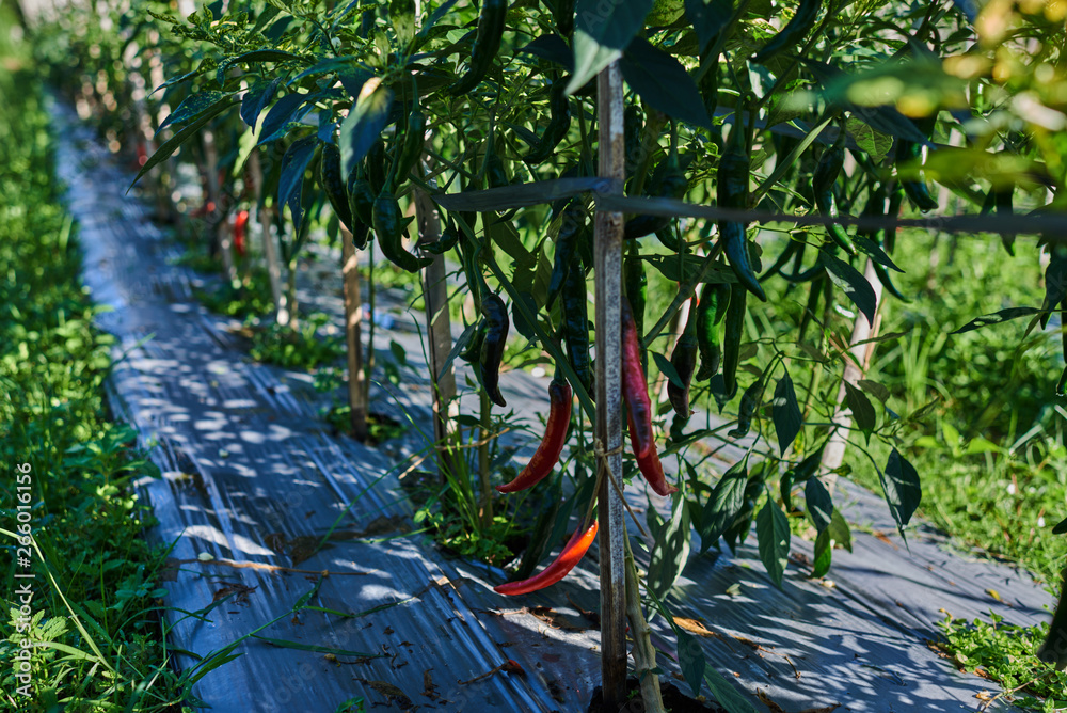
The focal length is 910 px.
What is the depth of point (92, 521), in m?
1.099
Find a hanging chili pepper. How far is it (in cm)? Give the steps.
Location: (736, 199)
Edge pixels: (734, 126), (749, 290)
Span in pixels = sqrt((749 - 734)**2 + (290 - 126)**2) = 165 px
Real span ~ 12.0 cm
Distance = focal length * real span / span in pixels = 910 * 12.0 / 165 = 66.2 cm
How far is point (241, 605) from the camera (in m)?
0.956
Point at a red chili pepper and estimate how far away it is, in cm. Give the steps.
Location: (635, 385)
Edge pixels: (624, 298), (643, 456)
Span in pixels = sqrt((643 - 624)**2 + (456 - 298)**2) = 159 px
Real span ~ 12.5 cm
Distance = focal length * real span / span in pixels = 910 * 12.5 / 159 = 71.5 cm
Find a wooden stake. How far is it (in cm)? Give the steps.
Location: (438, 326)
Edge pixels: (423, 191), (446, 462)
Span in pixels = sqrt((446 - 423)**2 + (462 - 191)**2) = 272 px
Real span ~ 30.7 cm
Distance = focal length * real span / span in pixels = 910 * 30.7 / 272 = 102.7 cm
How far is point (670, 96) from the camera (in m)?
0.580
